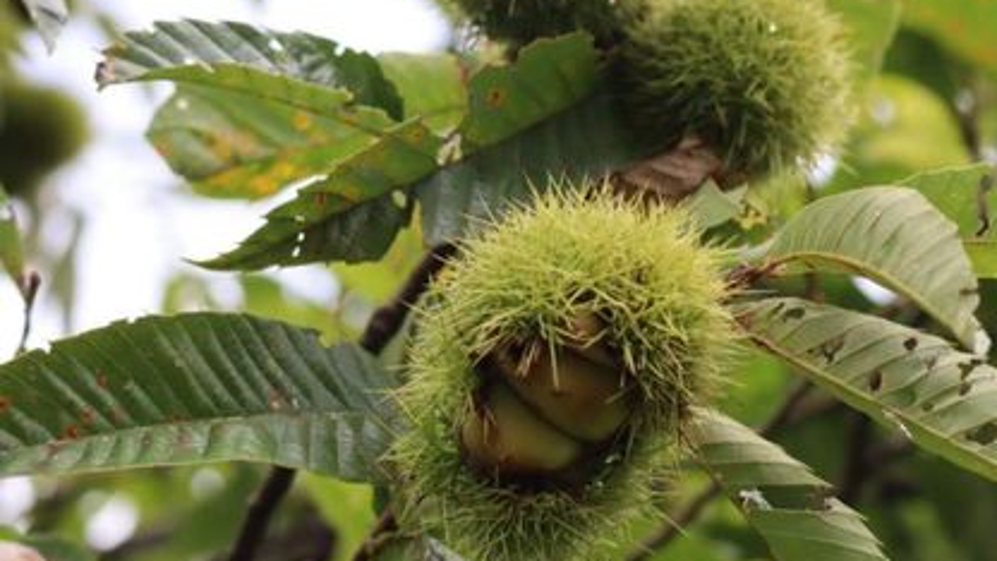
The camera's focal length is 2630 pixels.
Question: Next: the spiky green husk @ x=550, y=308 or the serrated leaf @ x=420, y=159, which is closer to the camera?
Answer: The spiky green husk

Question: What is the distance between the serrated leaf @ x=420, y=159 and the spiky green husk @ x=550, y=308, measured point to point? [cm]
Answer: 8.2 cm

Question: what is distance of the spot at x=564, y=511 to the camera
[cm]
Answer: 47.9 cm

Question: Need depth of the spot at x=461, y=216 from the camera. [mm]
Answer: 539 mm

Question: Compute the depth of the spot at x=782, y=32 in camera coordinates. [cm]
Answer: 56.2 cm

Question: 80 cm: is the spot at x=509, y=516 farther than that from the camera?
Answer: No

